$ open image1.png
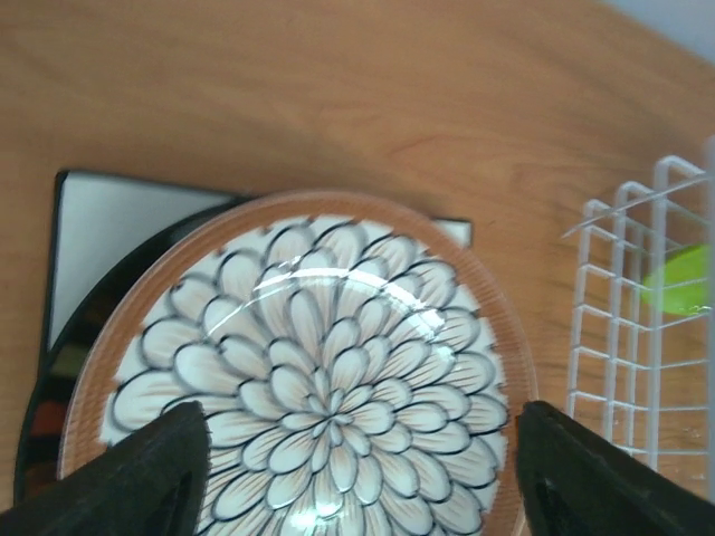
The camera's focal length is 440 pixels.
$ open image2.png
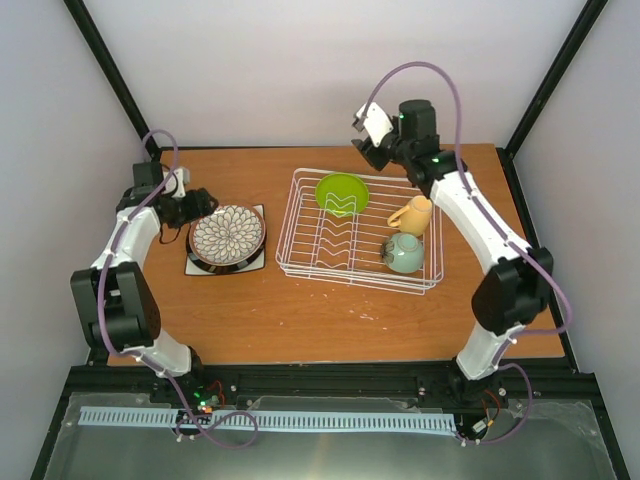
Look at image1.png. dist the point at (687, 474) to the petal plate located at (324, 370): 0.357 m
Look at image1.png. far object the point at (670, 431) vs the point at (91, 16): The point at (670, 431)
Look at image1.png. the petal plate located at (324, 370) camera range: 0.208 m
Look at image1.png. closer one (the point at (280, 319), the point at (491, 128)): The point at (280, 319)
